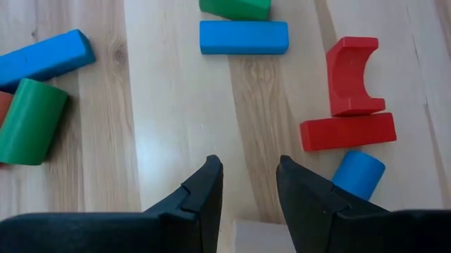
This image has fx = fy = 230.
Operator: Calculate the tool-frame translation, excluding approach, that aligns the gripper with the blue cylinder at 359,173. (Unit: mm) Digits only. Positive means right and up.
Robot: 88, -34
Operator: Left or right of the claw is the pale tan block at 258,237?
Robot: right
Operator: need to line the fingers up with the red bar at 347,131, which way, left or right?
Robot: right
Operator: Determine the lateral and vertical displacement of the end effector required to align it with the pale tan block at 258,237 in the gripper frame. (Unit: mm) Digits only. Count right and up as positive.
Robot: 15, -93
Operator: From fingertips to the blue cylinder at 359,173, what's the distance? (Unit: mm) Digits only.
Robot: 107
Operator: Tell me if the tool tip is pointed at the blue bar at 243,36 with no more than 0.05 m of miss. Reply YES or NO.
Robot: NO
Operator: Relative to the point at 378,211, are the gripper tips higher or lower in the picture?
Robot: higher
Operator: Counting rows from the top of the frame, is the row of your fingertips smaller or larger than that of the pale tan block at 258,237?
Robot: smaller
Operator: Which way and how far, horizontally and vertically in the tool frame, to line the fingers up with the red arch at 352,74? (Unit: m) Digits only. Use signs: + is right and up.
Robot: 0.097, 0.033
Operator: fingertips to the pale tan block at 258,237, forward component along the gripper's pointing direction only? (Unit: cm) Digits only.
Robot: 4.8
